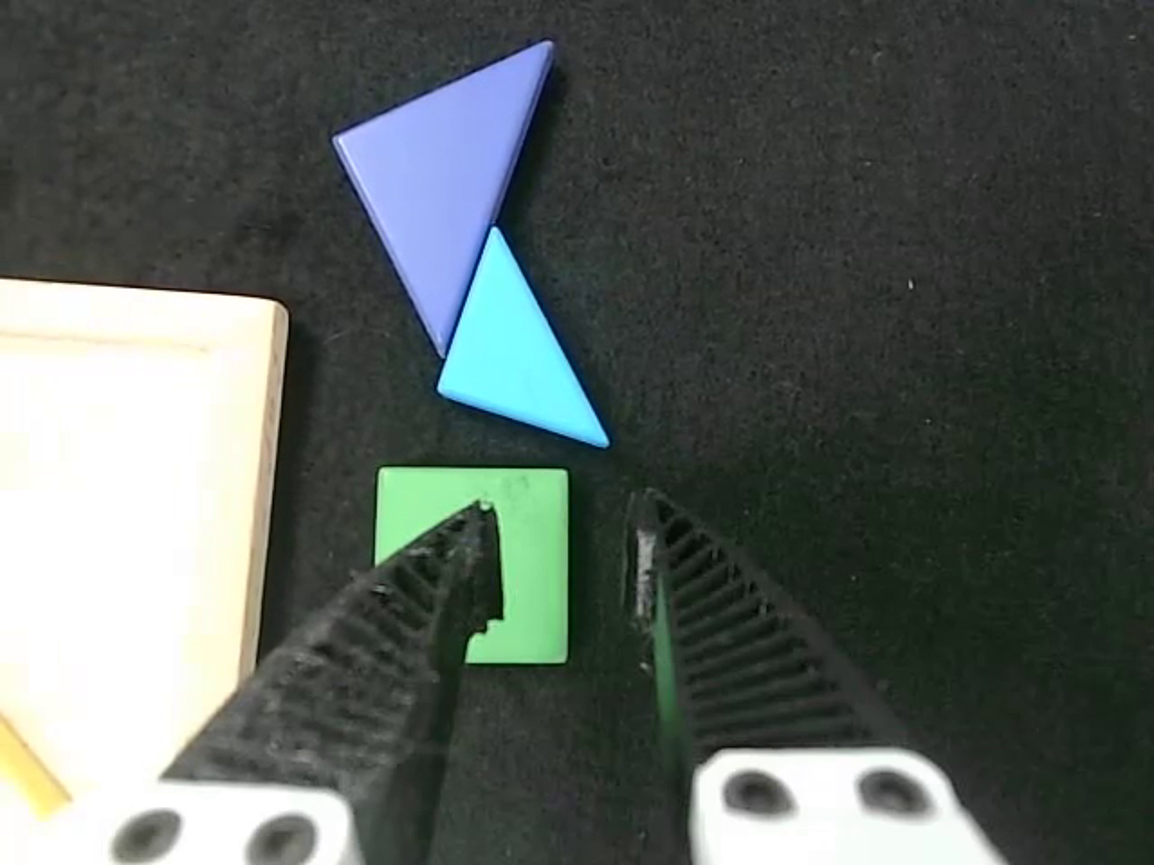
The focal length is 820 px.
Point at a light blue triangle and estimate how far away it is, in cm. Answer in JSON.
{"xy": [518, 361], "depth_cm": 15.9}
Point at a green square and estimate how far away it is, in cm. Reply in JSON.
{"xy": [534, 566], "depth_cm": 15.4}
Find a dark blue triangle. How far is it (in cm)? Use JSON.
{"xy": [442, 172], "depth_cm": 16.2}
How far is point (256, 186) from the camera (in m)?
0.170
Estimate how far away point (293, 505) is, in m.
0.162
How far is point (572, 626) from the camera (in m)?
0.160
